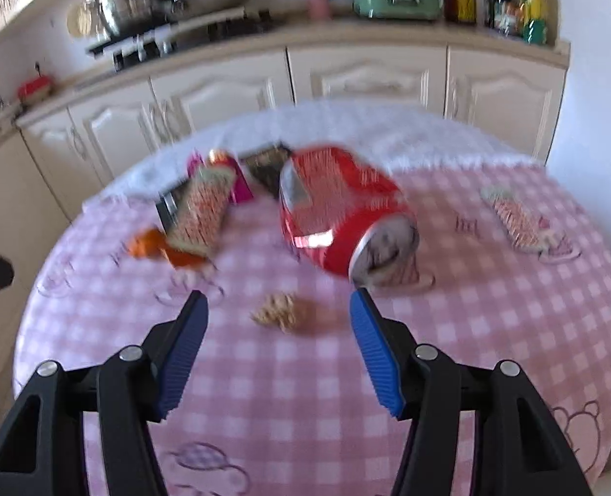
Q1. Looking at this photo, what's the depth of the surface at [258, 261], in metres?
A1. It's about 0.221 metres away.

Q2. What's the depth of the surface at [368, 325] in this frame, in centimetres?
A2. Somewhere near 10.4 centimetres.

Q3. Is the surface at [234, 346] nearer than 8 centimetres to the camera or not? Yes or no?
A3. No

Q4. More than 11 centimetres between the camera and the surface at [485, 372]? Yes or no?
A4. No

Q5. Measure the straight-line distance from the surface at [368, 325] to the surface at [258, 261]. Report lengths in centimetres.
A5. I get 13.2 centimetres.

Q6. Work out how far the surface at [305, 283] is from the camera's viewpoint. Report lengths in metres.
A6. It's roughly 0.203 metres from the lens.

